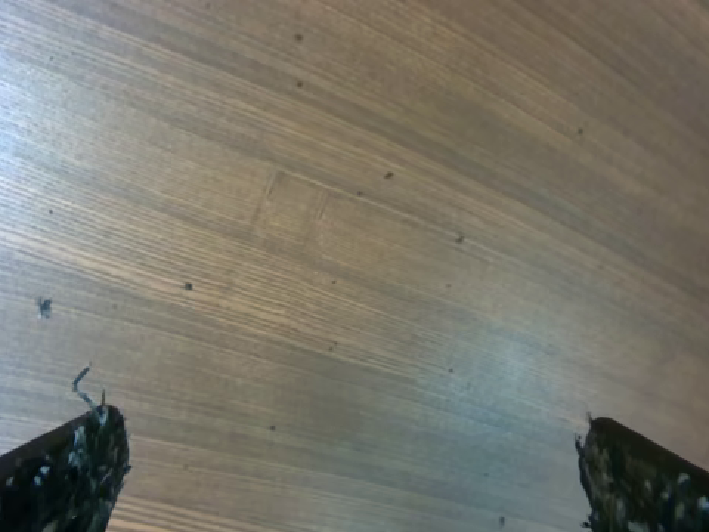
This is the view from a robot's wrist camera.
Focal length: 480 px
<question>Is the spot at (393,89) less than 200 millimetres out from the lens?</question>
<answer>no</answer>
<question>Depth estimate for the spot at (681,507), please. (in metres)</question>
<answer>About 0.067 metres.</answer>
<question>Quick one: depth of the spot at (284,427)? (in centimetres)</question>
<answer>Somewhere near 32.0 centimetres.</answer>
